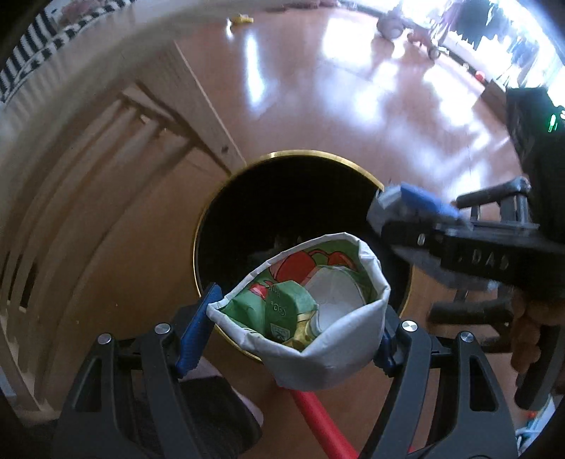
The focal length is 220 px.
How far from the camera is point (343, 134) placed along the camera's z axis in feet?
1.940

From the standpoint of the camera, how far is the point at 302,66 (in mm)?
722

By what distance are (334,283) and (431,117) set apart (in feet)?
3.341

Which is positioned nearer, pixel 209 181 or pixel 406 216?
pixel 406 216

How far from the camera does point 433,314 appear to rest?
410 mm

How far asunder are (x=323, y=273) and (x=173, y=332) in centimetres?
6.7

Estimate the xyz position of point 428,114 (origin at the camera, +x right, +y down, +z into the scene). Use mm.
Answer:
(640, -504, 702)

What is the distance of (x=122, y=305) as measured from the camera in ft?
1.186

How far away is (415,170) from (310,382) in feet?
2.285

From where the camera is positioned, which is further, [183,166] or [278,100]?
[278,100]

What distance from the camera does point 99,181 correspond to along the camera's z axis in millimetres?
277

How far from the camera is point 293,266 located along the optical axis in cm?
9.7

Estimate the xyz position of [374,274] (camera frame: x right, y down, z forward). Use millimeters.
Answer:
(34, 17, 74)

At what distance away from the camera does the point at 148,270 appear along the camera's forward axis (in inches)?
15.63

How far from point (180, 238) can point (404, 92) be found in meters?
1.060

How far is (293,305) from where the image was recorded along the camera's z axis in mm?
79

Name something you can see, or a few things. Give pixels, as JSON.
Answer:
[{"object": "squashed white paper carton", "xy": [317, 339]}, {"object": "red handle", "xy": [317, 420]}, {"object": "black bin", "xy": [275, 197]}]

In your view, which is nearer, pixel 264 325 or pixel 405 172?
pixel 264 325
